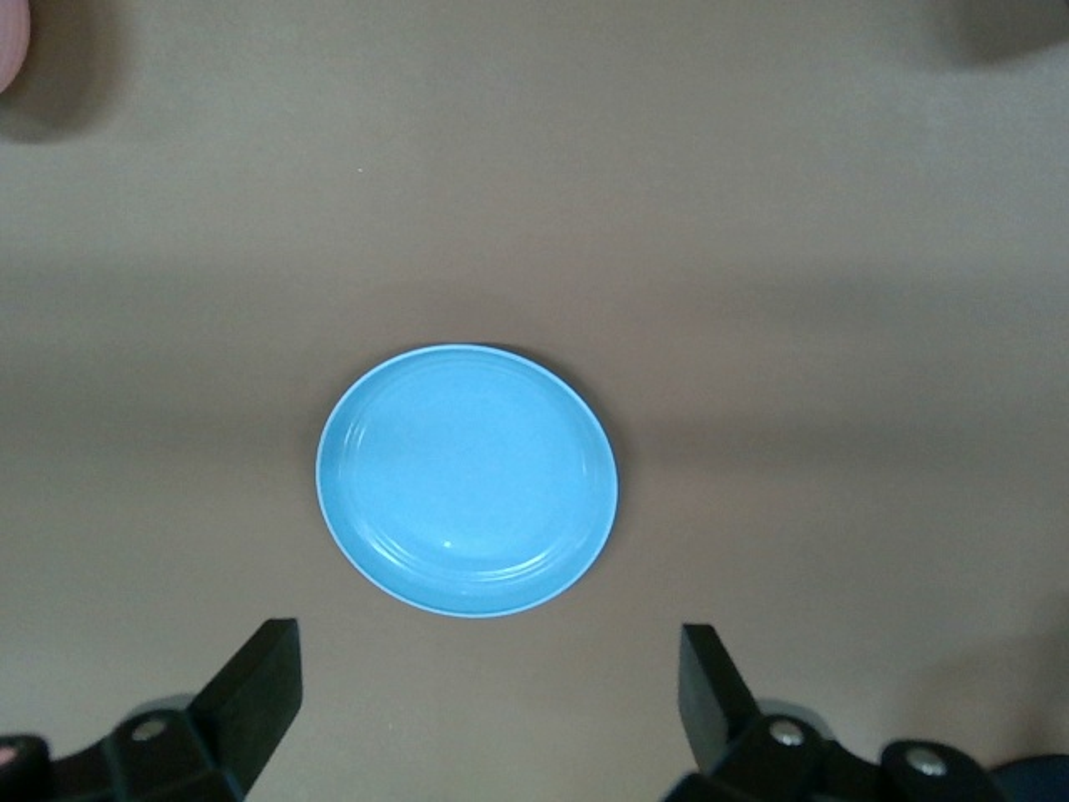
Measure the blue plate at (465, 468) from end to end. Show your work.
Actual size ~ 19.8 cm
Edge pixels: (318, 480), (615, 480)
Apparent size = 615 - 318 = 297 px
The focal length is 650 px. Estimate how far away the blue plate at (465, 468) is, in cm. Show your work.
Depth = focal length * actual size / apparent size = 650 * 19.8 / 297 = 43.3 cm
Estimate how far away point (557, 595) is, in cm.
47.7
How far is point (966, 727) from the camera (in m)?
0.498
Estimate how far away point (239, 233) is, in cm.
39.8
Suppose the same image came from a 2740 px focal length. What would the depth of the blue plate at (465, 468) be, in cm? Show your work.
Depth = focal length * actual size / apparent size = 2740 * 19.8 / 297 = 182.7 cm
